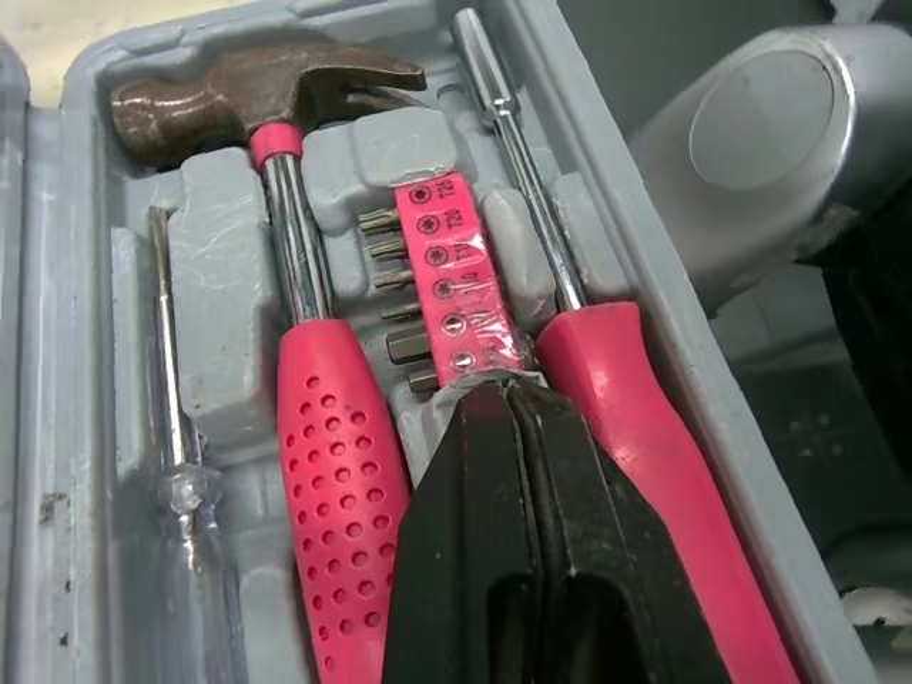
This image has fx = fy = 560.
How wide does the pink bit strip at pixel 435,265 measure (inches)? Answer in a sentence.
A gripper closing on the pink bit strip at pixel 435,265 needs an opening of about 0.6 inches.
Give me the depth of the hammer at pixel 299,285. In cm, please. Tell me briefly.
The hammer at pixel 299,285 sits 11.4 centimetres from the camera.
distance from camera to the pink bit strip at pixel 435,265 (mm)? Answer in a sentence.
Seen from the camera, the pink bit strip at pixel 435,265 lies at a depth of 111 millimetres.
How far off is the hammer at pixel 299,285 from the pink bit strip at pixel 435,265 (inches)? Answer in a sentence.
A straight line from the pink bit strip at pixel 435,265 to the hammer at pixel 299,285 would be 1.1 inches long.
